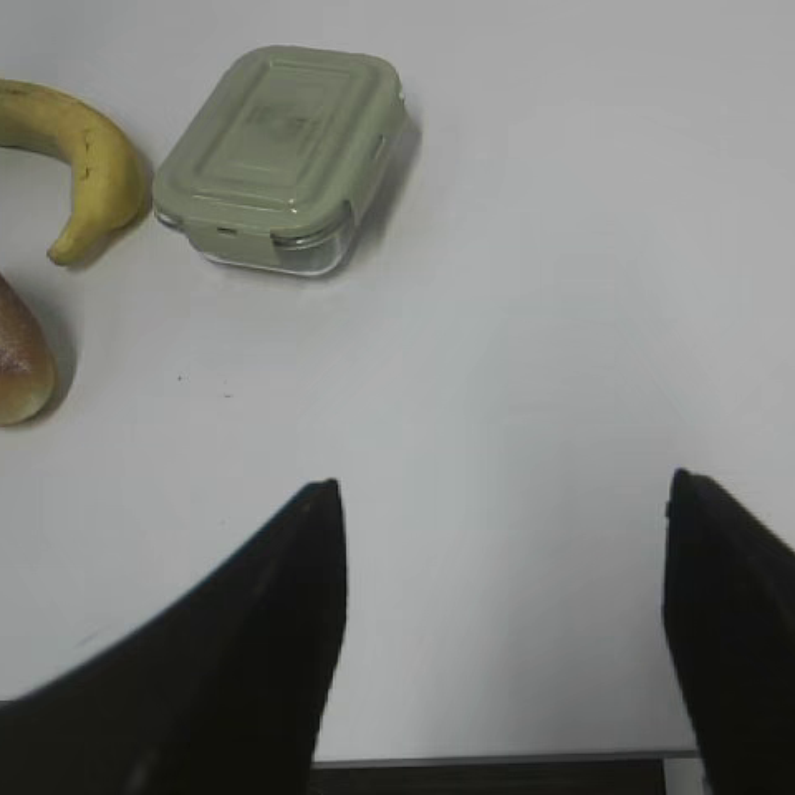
Query: Would a gripper nudging the banana near (80, 156) straight to the image's closest side edge push it right or left?
Result: Left
Query: If the banana near (80, 156) were pushed to the right in the image, would it end up nearer the photo's centre?
Result: Yes
